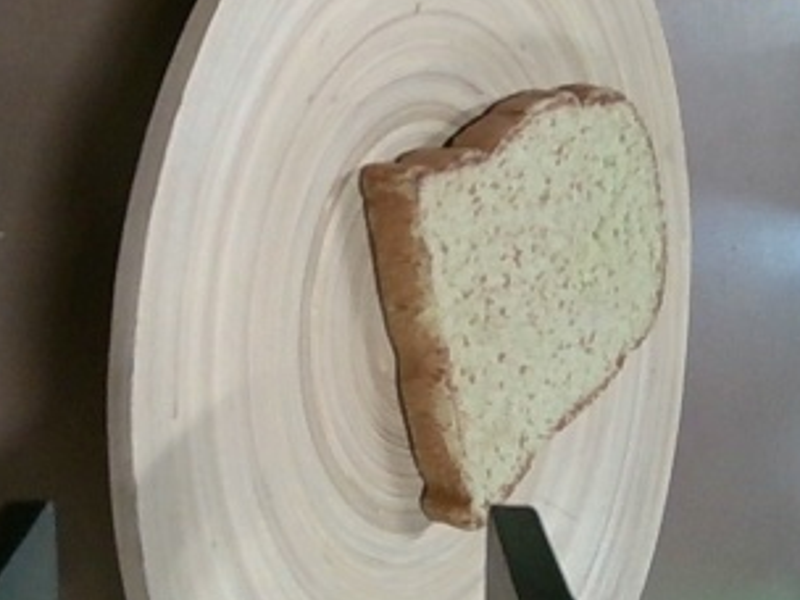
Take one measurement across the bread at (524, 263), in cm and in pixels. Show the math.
True span ≈ 11.3 cm
Endpoints: (492, 103), (558, 430)
Span in the image = sqrt((558 - 492)^2 + (430 - 103)^2) = 334 px
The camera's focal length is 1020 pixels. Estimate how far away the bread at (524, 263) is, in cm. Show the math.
Depth = focal length * true span / span in the image = 1020 * 11.3 / 334 = 34.5 cm
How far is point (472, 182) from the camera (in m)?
0.30
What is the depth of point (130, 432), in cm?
18.4
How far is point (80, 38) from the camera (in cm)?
22.7
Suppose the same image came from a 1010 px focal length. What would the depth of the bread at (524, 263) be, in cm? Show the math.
Depth = focal length * true span / span in the image = 1010 * 11.3 / 334 = 34.2 cm
